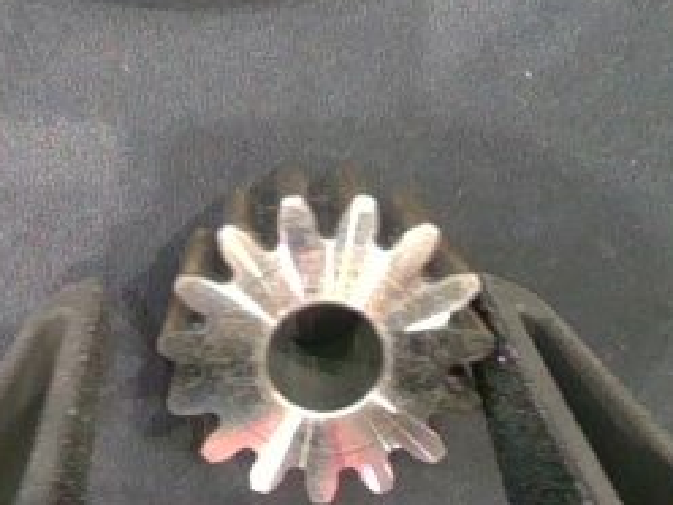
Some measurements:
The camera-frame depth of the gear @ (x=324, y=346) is 11.7 cm.
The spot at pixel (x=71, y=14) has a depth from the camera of 12.1 cm.
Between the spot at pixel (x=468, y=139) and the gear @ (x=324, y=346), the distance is 3.7 cm.
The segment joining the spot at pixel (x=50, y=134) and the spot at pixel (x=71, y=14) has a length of 1.7 cm.
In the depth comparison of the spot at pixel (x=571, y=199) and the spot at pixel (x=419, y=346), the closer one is the spot at pixel (x=419, y=346).
